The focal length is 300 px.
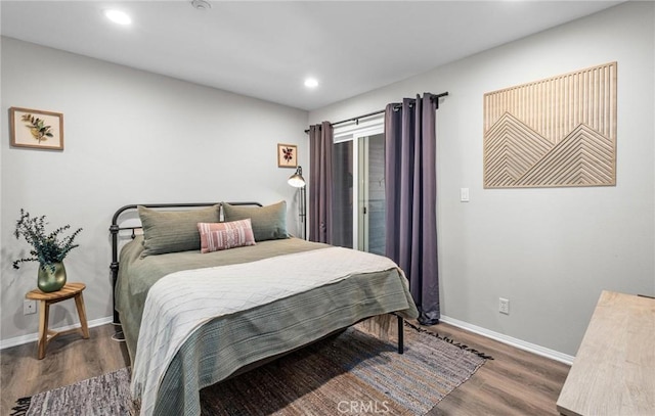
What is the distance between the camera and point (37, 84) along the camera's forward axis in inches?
100

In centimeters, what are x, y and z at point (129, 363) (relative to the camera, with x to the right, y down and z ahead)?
(-146, 115, 224)

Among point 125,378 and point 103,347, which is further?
point 103,347

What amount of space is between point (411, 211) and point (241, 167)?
2.16 metres

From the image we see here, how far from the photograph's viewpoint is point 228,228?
2.84m

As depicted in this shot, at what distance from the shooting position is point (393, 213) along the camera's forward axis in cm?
331

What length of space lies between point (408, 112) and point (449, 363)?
232 centimetres

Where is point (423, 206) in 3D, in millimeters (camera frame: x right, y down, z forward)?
(961, -10, 3037)

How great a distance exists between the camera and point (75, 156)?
107 inches

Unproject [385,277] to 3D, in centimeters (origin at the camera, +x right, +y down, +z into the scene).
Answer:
(43, 52, 224)

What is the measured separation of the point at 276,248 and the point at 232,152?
5.38 ft

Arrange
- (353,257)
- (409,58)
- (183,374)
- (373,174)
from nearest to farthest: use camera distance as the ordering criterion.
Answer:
(183,374)
(353,257)
(409,58)
(373,174)

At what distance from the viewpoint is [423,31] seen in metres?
2.35

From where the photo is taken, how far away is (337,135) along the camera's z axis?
4.17 m

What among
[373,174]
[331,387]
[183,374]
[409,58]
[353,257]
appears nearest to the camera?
[183,374]

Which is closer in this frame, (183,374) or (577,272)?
(183,374)

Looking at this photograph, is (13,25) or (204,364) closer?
(204,364)

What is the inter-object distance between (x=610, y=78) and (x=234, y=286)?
9.11ft

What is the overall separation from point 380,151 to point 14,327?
3836 mm

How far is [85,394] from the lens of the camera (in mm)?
1863

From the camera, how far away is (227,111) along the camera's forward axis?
145 inches

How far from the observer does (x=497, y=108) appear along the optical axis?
102 inches

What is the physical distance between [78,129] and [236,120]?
1.58m
